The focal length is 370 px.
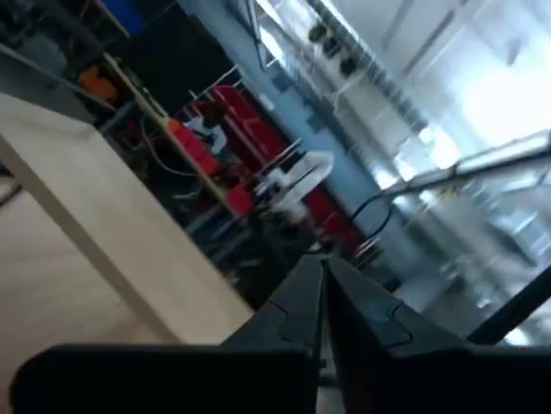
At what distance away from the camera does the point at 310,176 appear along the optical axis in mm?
2976

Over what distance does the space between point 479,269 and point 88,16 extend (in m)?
4.861

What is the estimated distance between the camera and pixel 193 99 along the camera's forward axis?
4.078 meters

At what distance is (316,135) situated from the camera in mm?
4068

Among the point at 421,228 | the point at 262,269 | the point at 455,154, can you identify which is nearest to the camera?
the point at 262,269

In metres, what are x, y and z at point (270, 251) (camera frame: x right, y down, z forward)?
(-0.008, 0.075, 0.629)

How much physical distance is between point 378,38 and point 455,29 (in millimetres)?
891

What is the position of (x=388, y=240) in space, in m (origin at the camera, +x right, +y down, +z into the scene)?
(1.238, 0.371, 4.003)

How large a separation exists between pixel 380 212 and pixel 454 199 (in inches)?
30.16

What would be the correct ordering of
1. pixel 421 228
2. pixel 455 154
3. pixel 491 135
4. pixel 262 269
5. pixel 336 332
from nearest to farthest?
pixel 336 332
pixel 262 269
pixel 491 135
pixel 455 154
pixel 421 228

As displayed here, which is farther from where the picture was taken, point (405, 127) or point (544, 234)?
point (405, 127)

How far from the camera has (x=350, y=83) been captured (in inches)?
151.91

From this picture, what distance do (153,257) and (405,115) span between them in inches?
144.57

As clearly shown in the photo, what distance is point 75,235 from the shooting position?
0.826ft

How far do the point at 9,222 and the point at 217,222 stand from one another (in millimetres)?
2983

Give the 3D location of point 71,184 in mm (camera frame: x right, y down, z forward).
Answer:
(-148, -16, 277)

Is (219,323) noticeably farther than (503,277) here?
No

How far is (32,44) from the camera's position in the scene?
3.625m

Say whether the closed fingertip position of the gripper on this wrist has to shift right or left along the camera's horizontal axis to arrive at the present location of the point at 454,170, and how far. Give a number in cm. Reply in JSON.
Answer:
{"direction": "right", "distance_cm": 155.0}

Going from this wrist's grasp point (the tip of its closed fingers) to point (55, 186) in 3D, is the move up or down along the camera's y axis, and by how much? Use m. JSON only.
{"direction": "up", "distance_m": 0.034}

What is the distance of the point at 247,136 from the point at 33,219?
372.2 centimetres

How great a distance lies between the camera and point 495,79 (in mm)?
2575

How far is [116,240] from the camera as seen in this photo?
0.276 metres

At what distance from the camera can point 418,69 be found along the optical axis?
10.590ft

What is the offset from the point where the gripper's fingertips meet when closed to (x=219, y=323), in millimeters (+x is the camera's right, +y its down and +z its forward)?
(-63, 81, 214)

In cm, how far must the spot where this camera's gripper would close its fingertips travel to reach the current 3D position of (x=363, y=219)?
404.8

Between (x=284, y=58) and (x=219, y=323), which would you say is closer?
(x=219, y=323)
